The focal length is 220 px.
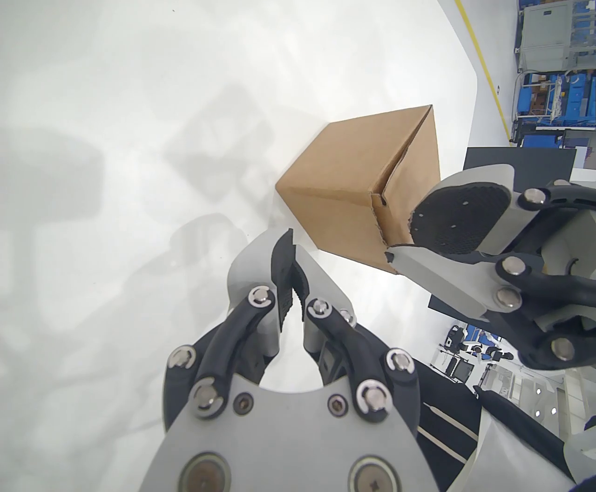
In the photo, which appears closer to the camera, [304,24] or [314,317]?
[314,317]

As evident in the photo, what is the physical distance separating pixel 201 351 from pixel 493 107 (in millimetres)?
4957

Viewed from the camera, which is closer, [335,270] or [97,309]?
[97,309]

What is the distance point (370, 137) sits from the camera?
0.145 m

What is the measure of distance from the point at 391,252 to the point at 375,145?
0.068 metres

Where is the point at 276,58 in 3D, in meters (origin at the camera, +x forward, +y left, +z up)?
(0.148, 0.010, 0.131)

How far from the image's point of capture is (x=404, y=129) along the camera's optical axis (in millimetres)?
131

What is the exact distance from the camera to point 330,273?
9.80 inches

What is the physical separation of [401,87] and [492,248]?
23.4 cm

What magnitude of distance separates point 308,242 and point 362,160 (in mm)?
95

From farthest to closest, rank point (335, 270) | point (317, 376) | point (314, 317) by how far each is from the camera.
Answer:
point (317, 376) → point (335, 270) → point (314, 317)

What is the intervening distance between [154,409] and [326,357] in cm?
14.6

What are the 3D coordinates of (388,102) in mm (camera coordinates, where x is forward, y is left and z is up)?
(241, -110, 163)

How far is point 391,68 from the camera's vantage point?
0.756 feet

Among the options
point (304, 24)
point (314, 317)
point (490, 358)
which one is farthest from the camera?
point (490, 358)

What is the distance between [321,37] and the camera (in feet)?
0.543

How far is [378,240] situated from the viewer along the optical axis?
5.51 inches

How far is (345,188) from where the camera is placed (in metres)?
0.127

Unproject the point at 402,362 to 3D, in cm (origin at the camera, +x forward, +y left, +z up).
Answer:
(7.0, -3.6, -3.7)

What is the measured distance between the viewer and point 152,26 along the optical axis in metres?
0.101

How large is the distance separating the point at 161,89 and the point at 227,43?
0.169ft

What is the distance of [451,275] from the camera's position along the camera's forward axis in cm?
9.8
